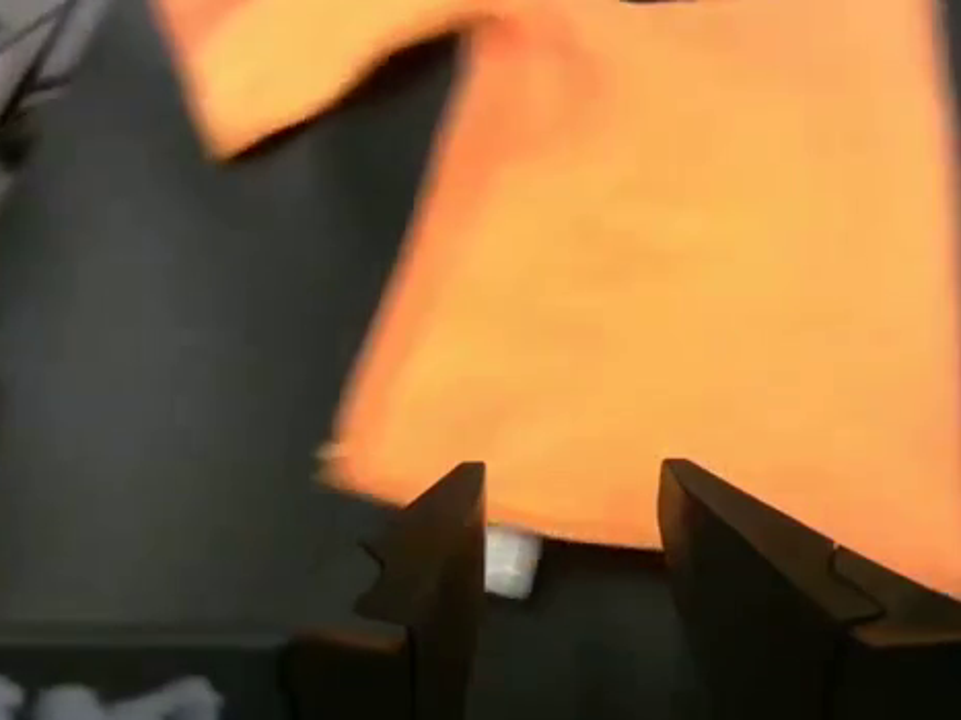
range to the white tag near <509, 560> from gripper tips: 0.075 m.
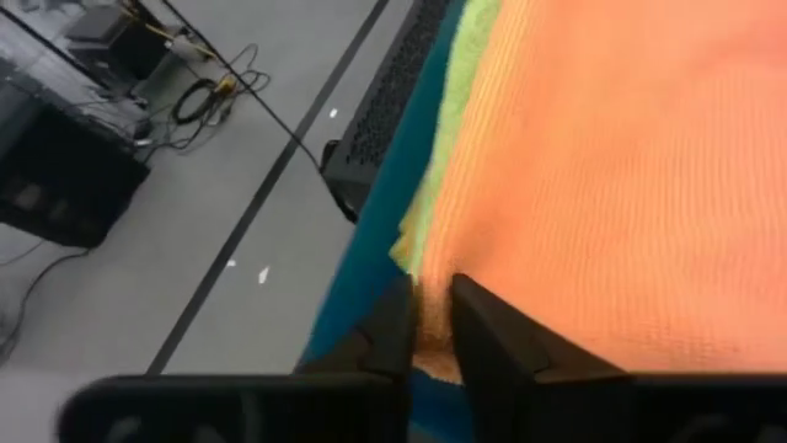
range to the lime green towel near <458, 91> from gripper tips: 0.071 m.
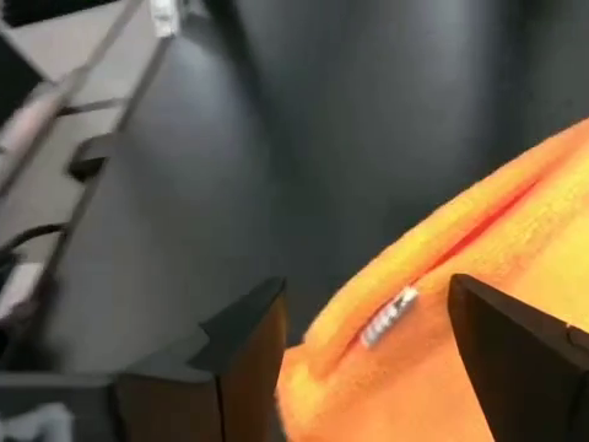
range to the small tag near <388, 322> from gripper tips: 0.017 m.
